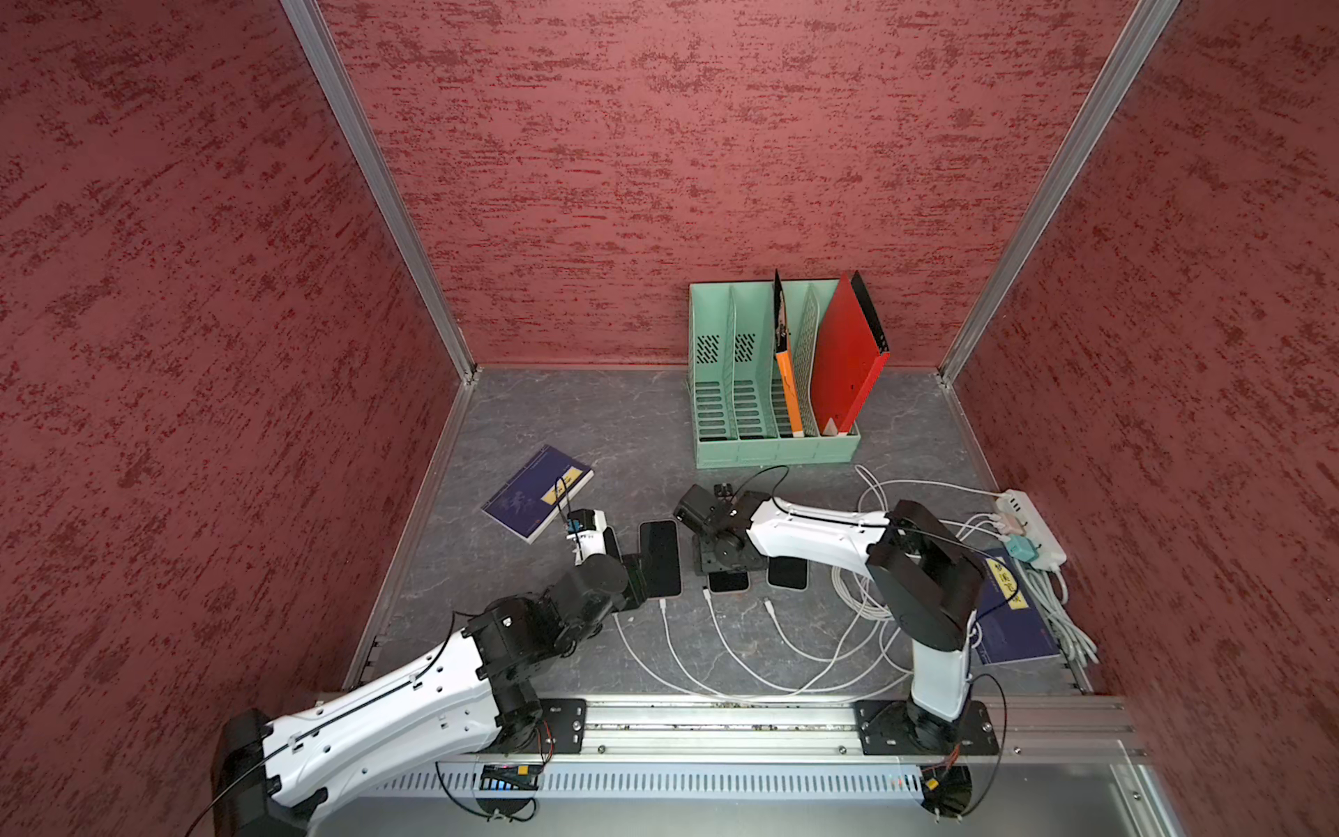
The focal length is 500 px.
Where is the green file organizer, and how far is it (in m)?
(740, 409), 1.154 m
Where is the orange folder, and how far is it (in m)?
(780, 319), 0.899 m
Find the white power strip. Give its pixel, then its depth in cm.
(1050, 555), 90.0 cm
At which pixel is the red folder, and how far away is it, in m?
(843, 353), 0.999 m
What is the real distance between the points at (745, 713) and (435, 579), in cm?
57.6
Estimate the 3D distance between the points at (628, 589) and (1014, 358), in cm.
90.7
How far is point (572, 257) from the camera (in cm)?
103.2
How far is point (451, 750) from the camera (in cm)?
59.0
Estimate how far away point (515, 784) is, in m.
0.732
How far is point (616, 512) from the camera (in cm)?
99.5
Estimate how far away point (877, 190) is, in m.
0.922
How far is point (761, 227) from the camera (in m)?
0.978
